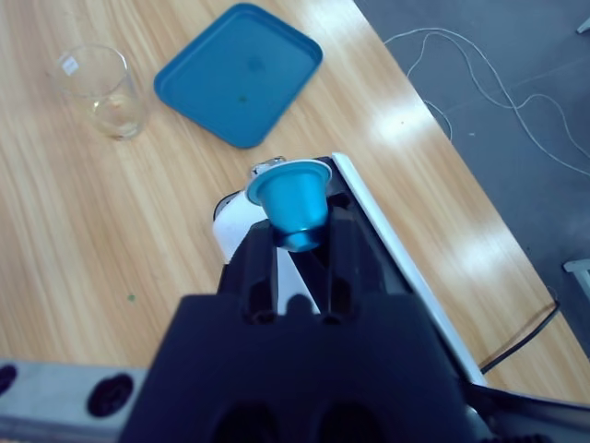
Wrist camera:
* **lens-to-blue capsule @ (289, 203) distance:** 4.4 inches
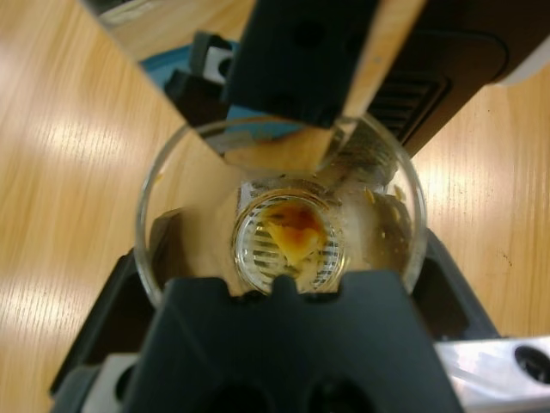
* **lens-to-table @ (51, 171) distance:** 7.9 inches
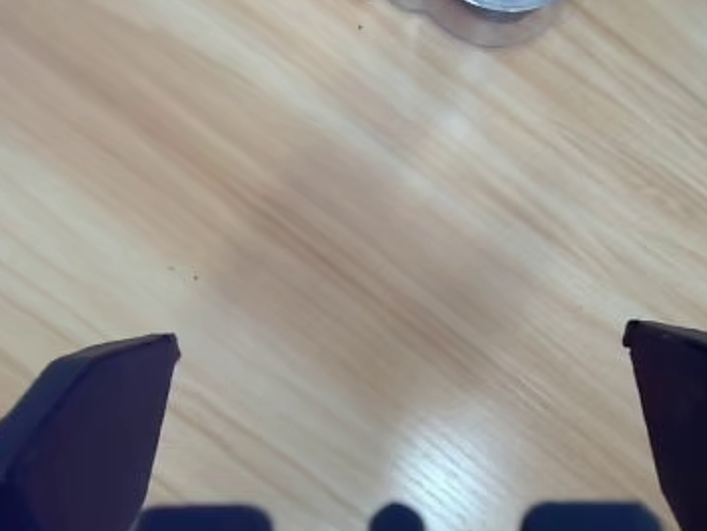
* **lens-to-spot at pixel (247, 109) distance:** 10.2 inches
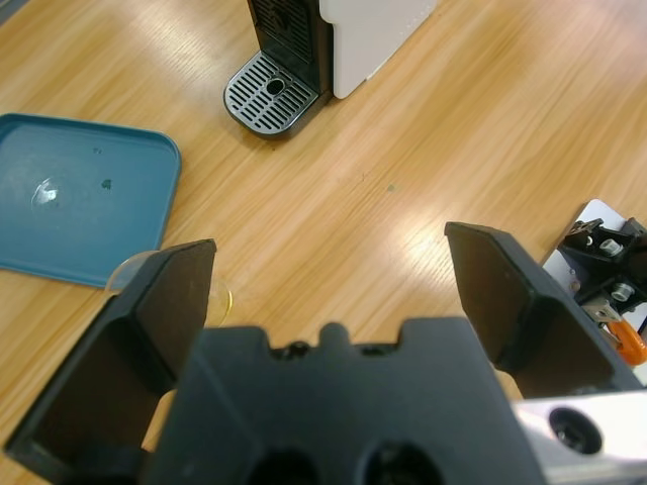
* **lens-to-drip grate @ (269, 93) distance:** 12.3 inches
